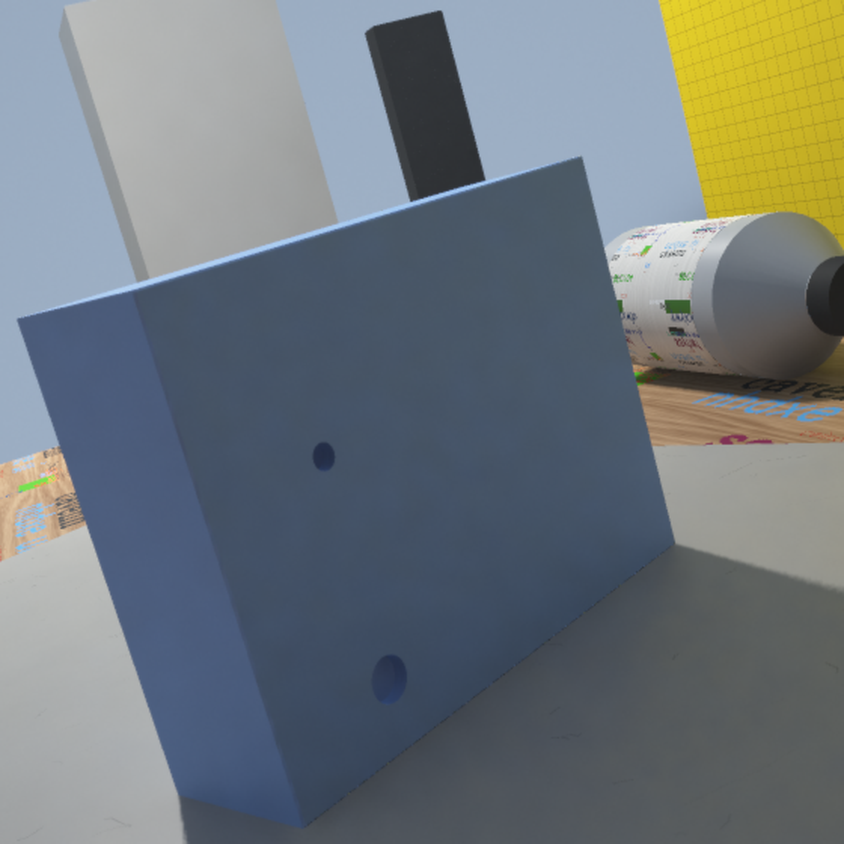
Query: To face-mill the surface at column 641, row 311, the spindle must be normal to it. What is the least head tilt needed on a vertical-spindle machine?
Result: 85 degrees
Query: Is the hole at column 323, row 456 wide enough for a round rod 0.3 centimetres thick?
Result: yes
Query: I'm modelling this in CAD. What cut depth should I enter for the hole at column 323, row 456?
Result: 0.4 centimetres
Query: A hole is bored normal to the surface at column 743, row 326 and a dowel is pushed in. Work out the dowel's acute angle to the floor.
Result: 7 degrees
